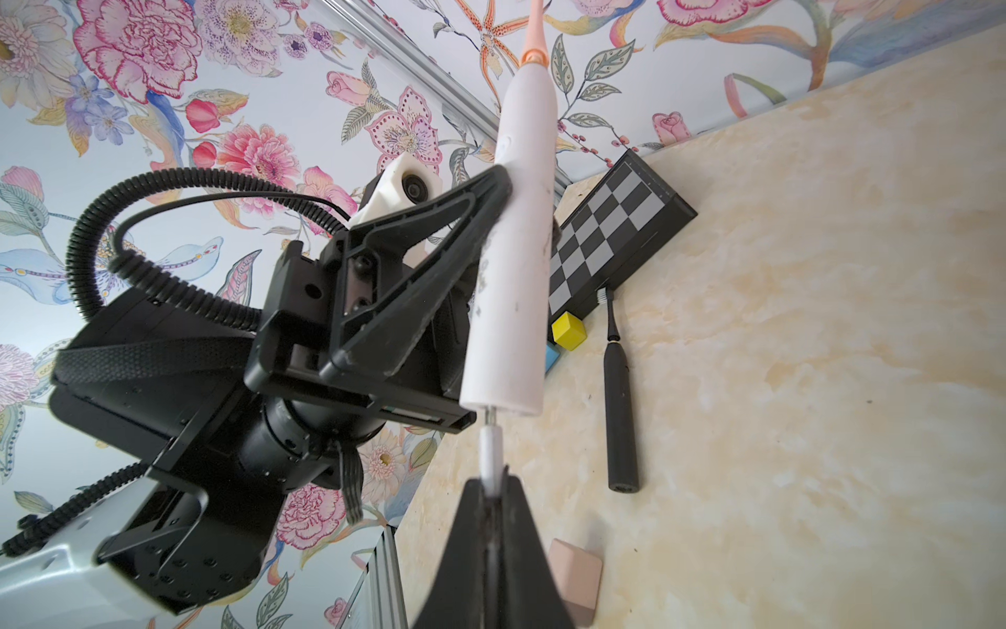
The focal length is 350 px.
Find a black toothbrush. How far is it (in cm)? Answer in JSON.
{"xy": [623, 468], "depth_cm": 28.9}
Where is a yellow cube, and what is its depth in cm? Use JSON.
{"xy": [567, 328], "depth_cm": 42.9}
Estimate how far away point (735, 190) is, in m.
0.352
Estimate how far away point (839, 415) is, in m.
0.211
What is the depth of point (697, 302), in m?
0.330
